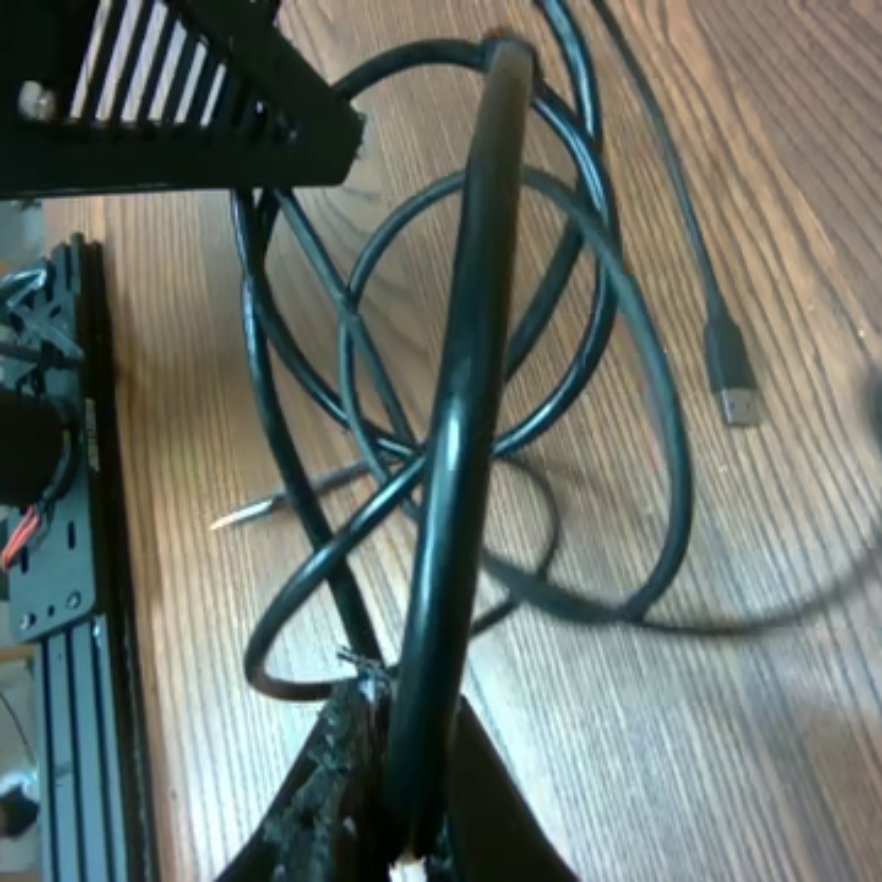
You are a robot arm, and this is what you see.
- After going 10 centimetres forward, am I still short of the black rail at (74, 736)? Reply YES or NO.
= YES
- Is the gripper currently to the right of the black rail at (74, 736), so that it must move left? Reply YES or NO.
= YES
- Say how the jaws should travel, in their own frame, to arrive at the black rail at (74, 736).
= 17.7 centimetres to the left, 23.1 centimetres down and 22.7 centimetres forward
